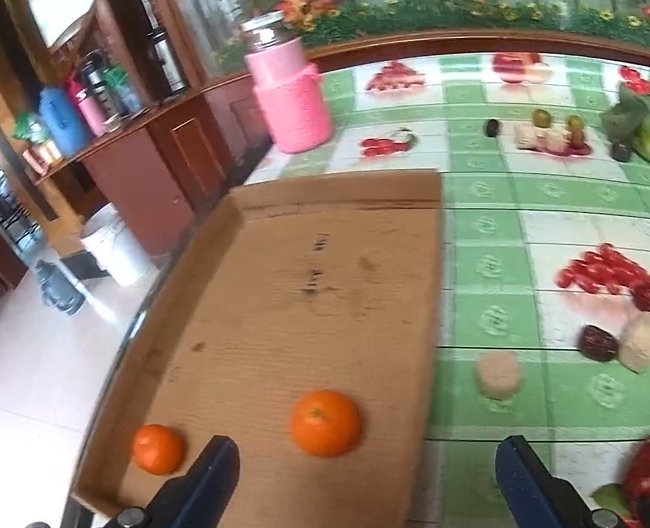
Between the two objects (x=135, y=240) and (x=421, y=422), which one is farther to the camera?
(x=135, y=240)

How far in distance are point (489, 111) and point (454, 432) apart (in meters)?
0.431

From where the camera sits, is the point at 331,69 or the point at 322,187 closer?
the point at 322,187

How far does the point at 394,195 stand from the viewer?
0.314 meters

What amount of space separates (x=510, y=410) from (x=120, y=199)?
1702 millimetres

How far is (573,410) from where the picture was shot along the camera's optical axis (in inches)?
6.32

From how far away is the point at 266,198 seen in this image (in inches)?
14.00

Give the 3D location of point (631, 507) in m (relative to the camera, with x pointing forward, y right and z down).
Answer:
(0.109, 0.152, 0.113)

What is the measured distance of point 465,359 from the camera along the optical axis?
20.5cm

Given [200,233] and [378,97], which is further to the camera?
[378,97]

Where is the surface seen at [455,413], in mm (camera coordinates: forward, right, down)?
(183, 70, 79)

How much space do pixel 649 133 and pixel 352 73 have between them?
0.428 m

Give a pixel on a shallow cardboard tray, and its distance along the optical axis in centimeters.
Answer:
(274, 308), 27.4 centimeters

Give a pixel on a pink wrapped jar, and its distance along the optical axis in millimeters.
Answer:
(290, 100), 418 millimeters

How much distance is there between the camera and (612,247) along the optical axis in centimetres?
23.1

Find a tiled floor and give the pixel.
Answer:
(5,381)

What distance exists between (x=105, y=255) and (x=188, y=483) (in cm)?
190.9

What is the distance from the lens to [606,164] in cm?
31.1

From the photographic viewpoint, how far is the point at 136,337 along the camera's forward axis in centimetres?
25.2

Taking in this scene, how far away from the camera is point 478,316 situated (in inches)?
8.79
